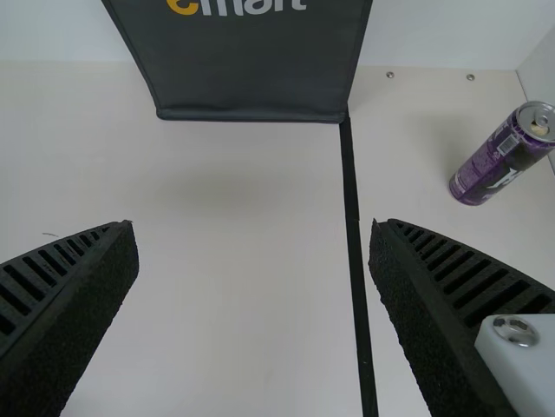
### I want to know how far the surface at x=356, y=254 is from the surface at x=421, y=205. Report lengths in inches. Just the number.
4.8

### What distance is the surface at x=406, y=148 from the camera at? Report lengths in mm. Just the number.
524

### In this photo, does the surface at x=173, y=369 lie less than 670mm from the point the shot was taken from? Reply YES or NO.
YES

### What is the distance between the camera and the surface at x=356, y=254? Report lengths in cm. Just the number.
45.1

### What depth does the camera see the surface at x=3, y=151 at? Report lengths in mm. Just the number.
510

